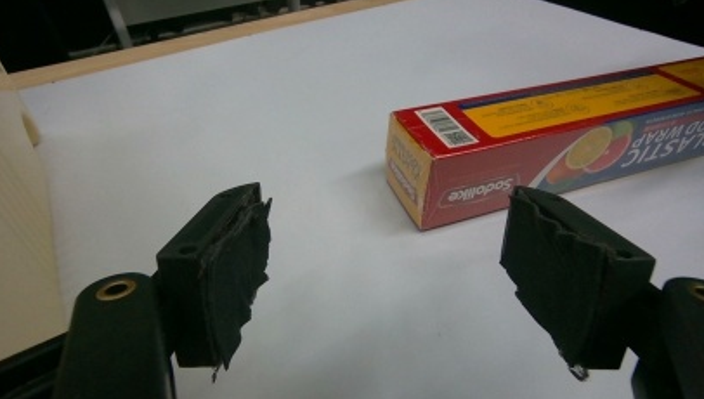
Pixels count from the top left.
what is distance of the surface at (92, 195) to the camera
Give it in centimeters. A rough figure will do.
The camera is 24 cm from the surface at (92, 195).
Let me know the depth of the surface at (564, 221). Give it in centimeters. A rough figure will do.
Close to 8 cm.
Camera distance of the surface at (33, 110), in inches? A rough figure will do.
Close to 13 in.
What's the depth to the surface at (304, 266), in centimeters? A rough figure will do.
That's 21 cm.
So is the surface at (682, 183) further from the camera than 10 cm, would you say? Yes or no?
Yes
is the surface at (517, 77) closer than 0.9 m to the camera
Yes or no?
Yes
